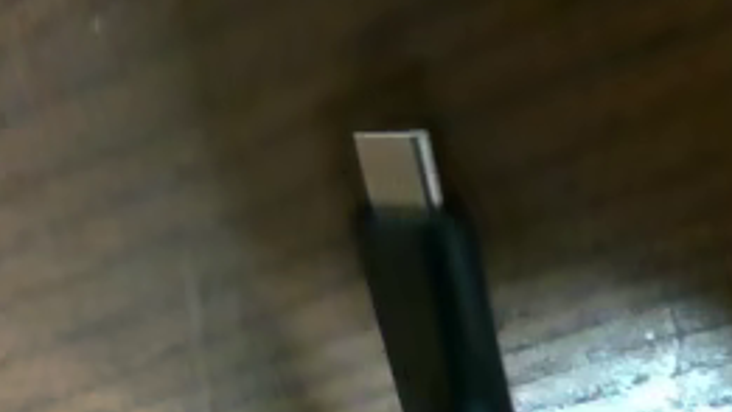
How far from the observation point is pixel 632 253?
0.280ft

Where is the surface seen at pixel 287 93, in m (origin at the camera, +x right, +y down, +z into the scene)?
(-0.007, -0.010, 0.087)

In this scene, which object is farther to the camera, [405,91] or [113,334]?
[113,334]

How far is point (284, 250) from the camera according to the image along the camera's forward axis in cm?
9.5

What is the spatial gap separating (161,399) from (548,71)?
5.8 cm

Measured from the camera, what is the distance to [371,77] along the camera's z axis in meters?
0.08

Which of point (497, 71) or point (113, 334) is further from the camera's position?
point (113, 334)

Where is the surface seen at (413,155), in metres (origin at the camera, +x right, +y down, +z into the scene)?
(0.005, -0.005, 0.084)

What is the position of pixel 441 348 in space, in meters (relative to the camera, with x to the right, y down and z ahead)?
(0.008, 0.014, 0.090)

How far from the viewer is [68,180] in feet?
0.32

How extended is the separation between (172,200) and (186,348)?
0.059 ft

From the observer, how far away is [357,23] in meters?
0.08

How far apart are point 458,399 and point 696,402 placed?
1.00 inches

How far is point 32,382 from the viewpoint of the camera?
110 millimetres

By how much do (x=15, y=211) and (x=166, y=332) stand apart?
1.9 cm

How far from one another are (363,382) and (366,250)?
0.058 ft

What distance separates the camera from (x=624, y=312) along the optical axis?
89mm

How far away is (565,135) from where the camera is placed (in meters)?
0.08

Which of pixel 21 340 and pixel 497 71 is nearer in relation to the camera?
pixel 497 71

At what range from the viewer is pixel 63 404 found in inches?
4.37
